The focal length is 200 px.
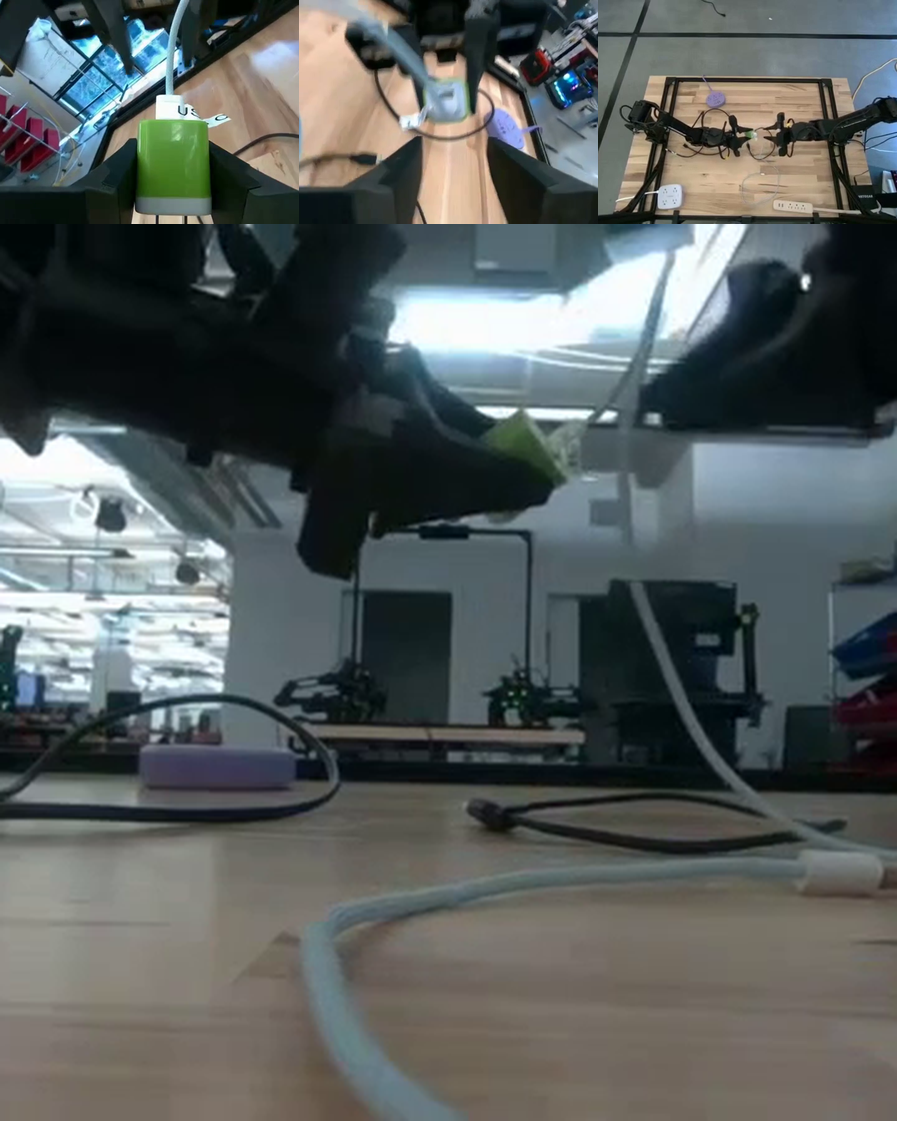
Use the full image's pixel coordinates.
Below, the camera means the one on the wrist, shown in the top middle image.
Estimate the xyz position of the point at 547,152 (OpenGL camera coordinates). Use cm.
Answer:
(25.3, -10.3, -53.6)

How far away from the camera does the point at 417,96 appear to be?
0.524ft

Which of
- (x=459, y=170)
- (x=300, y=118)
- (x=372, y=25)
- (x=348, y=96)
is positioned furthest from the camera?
(x=459, y=170)

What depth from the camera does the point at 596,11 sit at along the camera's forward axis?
336.3cm

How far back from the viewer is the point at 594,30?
326.0 centimetres

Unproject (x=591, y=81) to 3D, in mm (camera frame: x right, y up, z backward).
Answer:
(2013, 427, -2967)

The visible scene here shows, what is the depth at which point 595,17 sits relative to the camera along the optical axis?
325.3cm

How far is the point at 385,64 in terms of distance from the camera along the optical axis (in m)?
0.223

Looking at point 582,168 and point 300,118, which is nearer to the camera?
point 300,118

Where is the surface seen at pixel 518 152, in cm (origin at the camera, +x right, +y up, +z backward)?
(3.0, -1.7, -8.8)

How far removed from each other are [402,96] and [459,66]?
252 millimetres

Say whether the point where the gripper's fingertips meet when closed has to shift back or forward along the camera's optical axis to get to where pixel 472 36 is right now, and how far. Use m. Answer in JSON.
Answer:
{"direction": "forward", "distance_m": 0.058}

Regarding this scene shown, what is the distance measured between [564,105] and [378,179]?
11.352ft

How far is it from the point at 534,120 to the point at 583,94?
2907 millimetres

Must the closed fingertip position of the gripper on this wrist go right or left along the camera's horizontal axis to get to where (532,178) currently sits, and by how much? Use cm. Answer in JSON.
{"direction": "right", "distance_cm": 2.3}

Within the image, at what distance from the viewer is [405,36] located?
0.565 feet

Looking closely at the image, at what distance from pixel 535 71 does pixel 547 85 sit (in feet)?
1.669

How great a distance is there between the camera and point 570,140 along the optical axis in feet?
8.956

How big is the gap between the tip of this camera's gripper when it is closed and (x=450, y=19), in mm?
125

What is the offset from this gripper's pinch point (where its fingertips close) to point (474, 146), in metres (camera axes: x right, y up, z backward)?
(0.048, -0.050, -0.297)

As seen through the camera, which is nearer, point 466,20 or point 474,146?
point 466,20

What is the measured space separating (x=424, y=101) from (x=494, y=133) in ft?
1.052

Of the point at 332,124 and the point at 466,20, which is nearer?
the point at 466,20

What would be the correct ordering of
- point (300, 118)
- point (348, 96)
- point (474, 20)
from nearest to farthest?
point (474, 20), point (300, 118), point (348, 96)

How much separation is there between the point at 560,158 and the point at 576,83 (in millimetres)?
1330

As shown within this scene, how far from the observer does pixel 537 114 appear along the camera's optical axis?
2.566m

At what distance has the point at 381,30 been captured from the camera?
9.7cm
